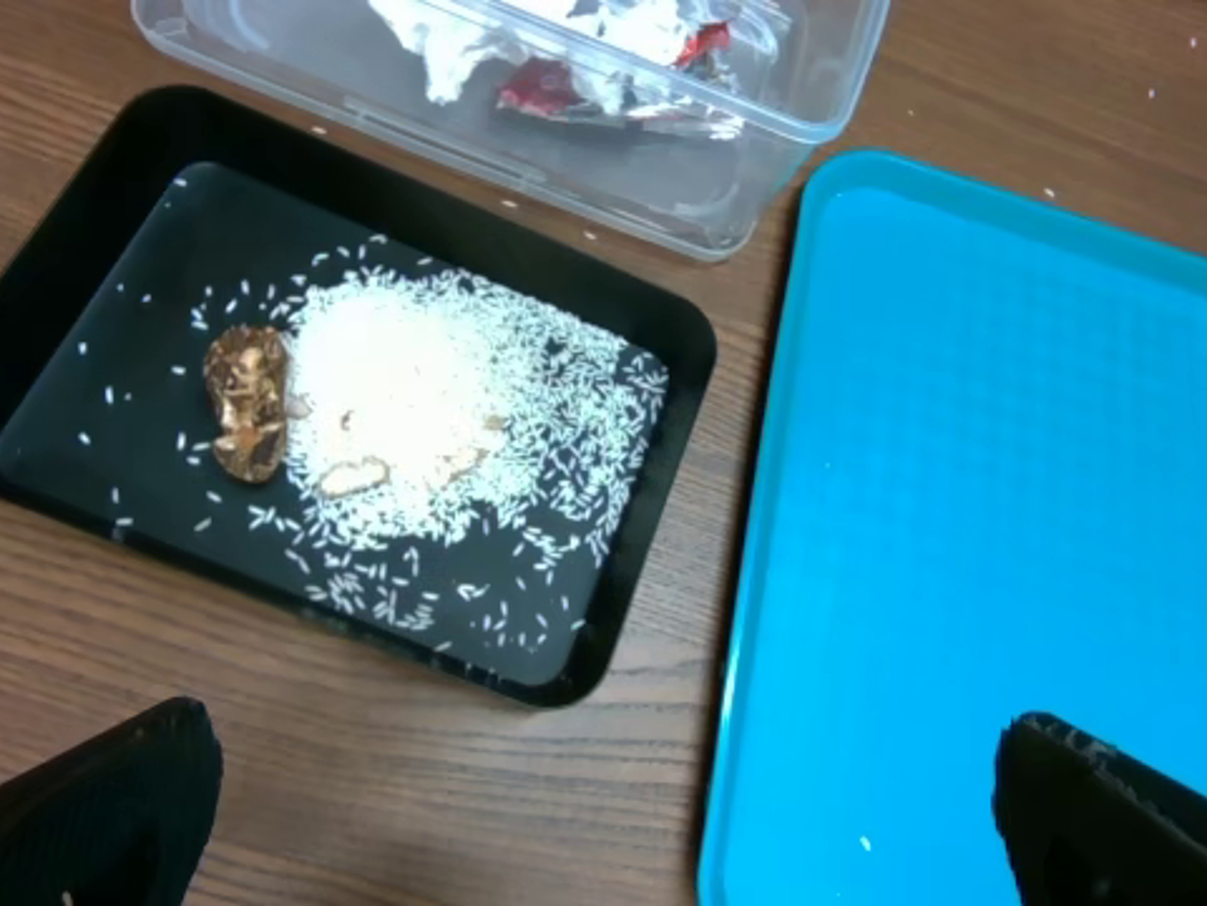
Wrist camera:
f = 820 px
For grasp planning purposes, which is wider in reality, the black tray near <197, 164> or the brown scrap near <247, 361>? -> The black tray
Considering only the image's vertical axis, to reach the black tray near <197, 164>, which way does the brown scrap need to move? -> Up
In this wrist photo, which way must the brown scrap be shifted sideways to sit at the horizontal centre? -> Right
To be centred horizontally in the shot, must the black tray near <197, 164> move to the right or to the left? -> Right
